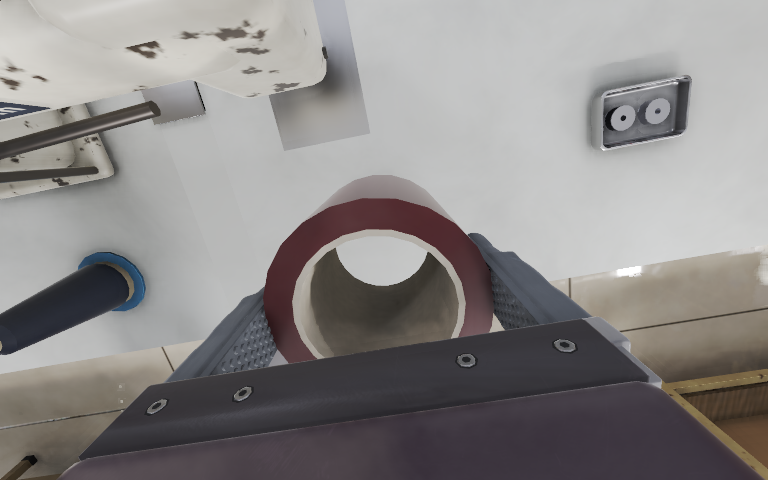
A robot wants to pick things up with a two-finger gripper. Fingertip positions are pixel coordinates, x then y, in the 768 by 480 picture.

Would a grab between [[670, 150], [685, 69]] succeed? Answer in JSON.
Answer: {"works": false, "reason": "off_balance"}

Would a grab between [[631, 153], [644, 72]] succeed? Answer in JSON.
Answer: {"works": true}

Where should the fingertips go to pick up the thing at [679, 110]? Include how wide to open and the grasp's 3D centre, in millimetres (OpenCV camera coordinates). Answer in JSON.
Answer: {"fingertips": [[632, 153], [636, 73]], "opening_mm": 82, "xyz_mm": [271, -135, 324]}

